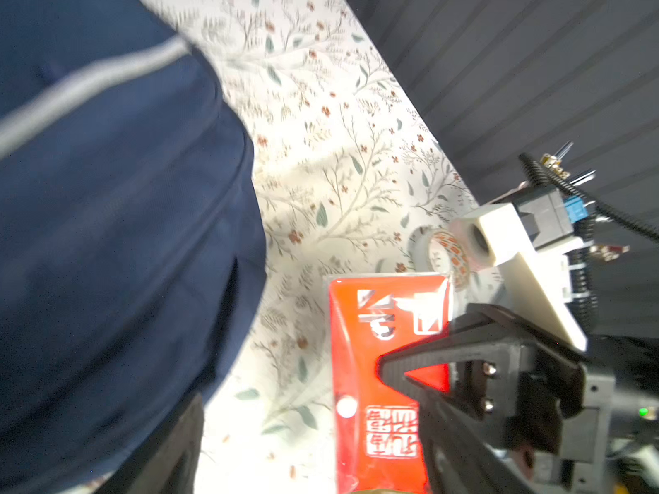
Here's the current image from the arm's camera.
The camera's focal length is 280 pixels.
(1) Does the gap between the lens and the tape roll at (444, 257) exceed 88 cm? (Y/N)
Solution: N
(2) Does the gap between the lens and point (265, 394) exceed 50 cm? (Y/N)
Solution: N
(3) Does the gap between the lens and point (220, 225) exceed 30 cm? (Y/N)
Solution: N
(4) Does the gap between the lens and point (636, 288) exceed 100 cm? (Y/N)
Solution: N
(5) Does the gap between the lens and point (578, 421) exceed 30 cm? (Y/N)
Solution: N
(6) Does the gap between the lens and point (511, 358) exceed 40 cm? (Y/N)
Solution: N
